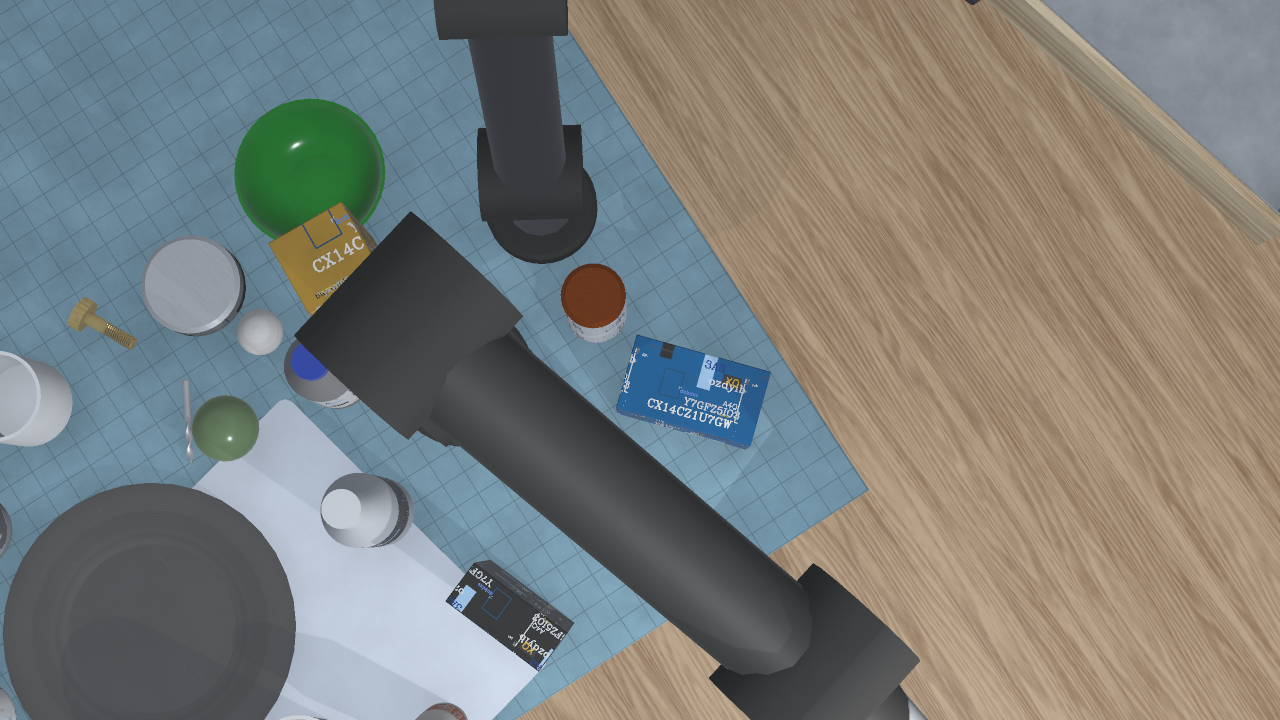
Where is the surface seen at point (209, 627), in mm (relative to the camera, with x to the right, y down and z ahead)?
(-370, 230, 1748)

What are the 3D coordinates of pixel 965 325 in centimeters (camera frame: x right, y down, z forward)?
(39.2, -4.2, 244.6)

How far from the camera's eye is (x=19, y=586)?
1.74 meters

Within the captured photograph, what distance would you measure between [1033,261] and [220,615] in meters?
1.14

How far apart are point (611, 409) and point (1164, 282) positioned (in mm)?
956

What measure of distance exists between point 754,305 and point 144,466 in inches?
35.50

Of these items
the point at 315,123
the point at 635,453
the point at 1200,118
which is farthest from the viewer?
the point at 1200,118

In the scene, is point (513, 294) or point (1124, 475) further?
point (1124, 475)

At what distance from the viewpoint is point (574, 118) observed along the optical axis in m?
1.79

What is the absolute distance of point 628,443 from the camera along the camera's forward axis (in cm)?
124.9

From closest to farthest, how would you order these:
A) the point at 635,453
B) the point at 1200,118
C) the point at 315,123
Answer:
1. the point at 635,453
2. the point at 315,123
3. the point at 1200,118

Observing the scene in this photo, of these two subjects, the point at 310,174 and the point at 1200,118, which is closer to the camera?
the point at 310,174

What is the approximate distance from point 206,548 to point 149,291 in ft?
0.74

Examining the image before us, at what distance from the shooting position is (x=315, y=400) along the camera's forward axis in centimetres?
166.1

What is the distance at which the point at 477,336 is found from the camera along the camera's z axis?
47.03 inches

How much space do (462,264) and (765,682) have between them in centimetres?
33.1

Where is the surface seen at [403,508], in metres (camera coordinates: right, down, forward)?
(-0.196, 0.123, 1.680)

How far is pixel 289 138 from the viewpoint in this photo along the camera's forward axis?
5.827 ft

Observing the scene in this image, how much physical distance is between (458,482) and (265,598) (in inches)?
7.56

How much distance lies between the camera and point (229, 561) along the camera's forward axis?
1748mm

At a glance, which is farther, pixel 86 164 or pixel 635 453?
pixel 86 164

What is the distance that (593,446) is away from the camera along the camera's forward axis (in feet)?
4.03

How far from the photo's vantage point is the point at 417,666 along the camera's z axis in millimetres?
1750
